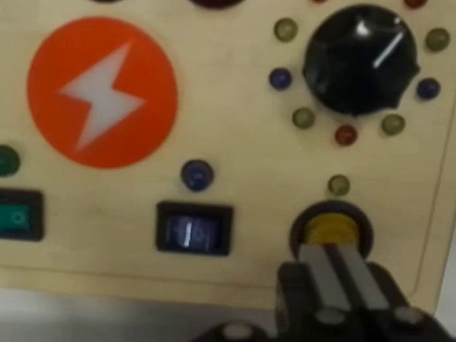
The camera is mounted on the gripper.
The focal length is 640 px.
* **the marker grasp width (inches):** Not in this picture
* **blue rocker switch position in the image:** (194, 229)
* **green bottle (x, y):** Green bottle not visible
* **yellow round button (x, y):** (332, 229)
